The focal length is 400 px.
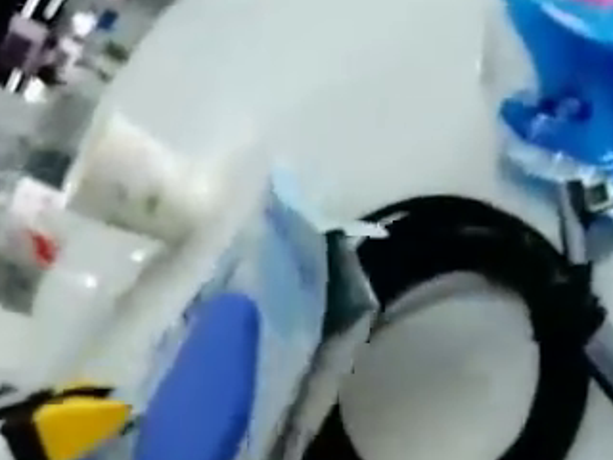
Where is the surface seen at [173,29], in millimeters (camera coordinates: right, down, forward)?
(-230, -395, 684)

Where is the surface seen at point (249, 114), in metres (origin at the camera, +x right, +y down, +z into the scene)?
(-0.036, -0.081, 0.271)

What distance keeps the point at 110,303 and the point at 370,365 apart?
0.853ft

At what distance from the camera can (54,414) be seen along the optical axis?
15.0cm

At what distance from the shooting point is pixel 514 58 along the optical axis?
0.457 ft

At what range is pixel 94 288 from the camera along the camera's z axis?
1.166ft

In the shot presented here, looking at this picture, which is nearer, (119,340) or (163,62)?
(119,340)

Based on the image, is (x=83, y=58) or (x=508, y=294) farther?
(x=83, y=58)

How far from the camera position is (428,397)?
0.353 ft

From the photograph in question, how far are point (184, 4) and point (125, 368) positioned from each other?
77.5 centimetres

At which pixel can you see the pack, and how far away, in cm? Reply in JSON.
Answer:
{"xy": [202, 374], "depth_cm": 14.4}

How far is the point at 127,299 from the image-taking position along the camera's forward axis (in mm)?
285

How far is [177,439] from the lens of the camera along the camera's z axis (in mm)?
138

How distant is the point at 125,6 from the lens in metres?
1.70

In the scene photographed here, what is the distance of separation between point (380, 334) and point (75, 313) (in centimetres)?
36.7

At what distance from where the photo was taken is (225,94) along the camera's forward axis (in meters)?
0.32

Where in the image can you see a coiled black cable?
(476, 409)

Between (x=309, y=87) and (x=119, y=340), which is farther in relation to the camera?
(x=119, y=340)

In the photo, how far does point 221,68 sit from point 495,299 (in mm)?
333
